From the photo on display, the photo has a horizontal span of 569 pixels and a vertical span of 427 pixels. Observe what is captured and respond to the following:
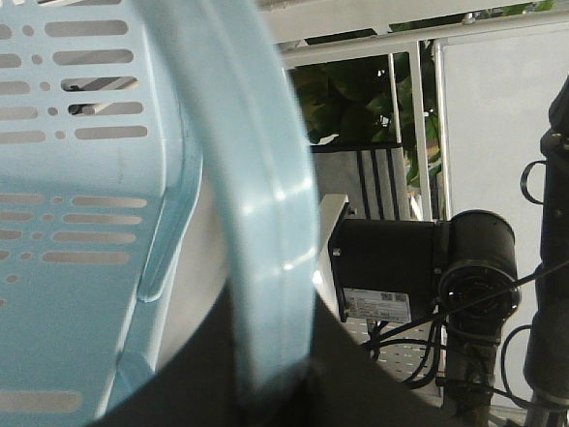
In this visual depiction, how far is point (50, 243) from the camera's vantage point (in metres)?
0.280

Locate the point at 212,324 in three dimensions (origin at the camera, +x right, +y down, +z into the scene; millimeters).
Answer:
(-12, 19, 83)

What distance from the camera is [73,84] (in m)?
0.266

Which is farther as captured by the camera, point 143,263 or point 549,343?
point 549,343

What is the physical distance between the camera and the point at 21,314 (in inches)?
9.50

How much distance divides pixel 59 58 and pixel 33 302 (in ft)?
0.435

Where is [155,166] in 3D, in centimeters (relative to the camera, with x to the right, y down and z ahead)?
(-8.3, -3.1, 30.4)

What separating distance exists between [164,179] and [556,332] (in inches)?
13.78

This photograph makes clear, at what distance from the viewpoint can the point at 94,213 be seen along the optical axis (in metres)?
0.295

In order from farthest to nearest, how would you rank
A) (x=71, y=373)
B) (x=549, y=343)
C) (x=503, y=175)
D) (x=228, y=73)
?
(x=503, y=175) → (x=549, y=343) → (x=71, y=373) → (x=228, y=73)

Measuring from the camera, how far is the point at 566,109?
1.166ft

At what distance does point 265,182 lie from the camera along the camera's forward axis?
6.6 centimetres

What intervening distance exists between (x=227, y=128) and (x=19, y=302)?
0.232 metres

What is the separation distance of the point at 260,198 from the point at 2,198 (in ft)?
0.923

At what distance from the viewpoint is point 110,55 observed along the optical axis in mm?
262

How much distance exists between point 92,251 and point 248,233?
0.239 meters

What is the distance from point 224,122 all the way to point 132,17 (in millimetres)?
237

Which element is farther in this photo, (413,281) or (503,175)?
(503,175)

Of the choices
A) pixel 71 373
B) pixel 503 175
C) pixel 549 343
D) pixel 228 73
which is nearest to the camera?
pixel 228 73

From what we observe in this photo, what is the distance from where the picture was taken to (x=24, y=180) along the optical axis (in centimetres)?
29.3

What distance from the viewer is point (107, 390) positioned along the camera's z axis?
21.1 centimetres

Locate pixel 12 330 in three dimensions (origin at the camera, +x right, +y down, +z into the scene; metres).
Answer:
(-0.132, 0.057, 0.233)

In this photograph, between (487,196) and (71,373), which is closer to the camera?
(71,373)
